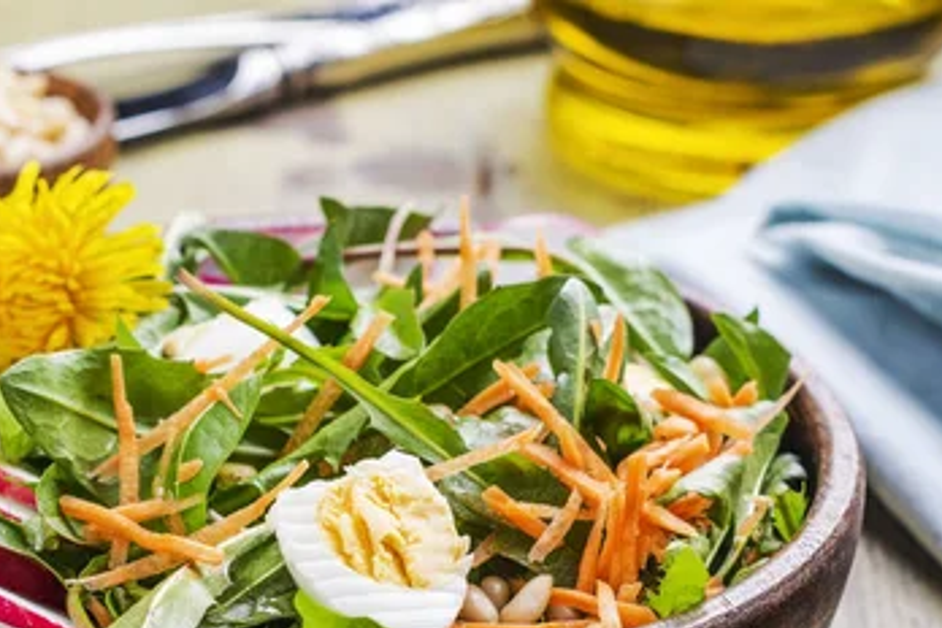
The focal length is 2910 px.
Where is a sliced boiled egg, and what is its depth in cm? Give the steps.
Position in the image: (377, 548)
Edges: (288, 491), (461, 602)
Size in pixels = √((461 − 288)² + (602 − 491)²) = 206 px
Real size ≈ 3.6 cm
Distance from the camera = focal length × real size ÷ size in pixels = 2910 × 3.6 ÷ 206 = 50.9 cm
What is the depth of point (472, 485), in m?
0.542
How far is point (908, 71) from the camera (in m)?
0.834
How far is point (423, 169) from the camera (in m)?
0.884
